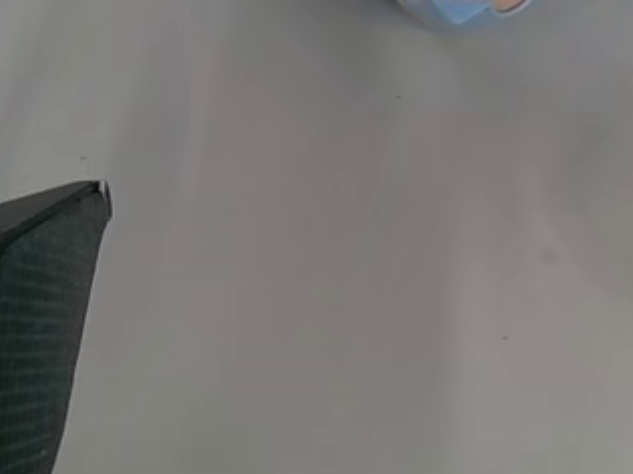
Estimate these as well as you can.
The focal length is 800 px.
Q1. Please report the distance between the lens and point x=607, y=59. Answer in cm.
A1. 22 cm

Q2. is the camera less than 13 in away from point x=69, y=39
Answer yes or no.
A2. yes

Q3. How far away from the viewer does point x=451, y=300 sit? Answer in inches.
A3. 7 in

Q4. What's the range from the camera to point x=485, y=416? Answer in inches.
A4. 7 in

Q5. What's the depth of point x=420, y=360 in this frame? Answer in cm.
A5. 18 cm

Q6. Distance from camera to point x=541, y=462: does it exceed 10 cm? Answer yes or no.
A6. yes

